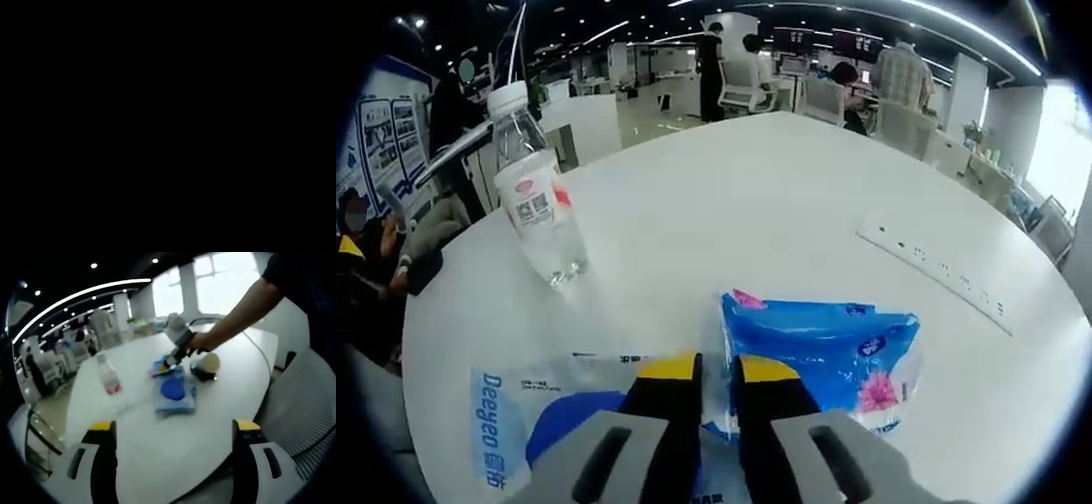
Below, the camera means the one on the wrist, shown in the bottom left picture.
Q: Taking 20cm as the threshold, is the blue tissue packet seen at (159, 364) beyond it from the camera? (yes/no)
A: yes
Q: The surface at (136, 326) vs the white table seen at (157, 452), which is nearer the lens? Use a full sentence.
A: When the surface at (136, 326) and the white table seen at (157, 452) are compared by distance to the camera, the closer is the white table seen at (157, 452).
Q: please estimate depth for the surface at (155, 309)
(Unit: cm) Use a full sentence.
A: The distance between the lens and the surface at (155, 309) is 425.2cm.
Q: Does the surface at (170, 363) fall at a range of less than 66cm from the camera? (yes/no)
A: yes
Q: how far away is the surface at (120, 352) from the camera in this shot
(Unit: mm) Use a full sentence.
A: From the viewpoint of this photo, the surface at (120, 352) is 845mm away.
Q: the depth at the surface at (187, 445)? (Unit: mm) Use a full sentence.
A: Relative to the camera, the surface at (187, 445) sits at a depth of 200mm.
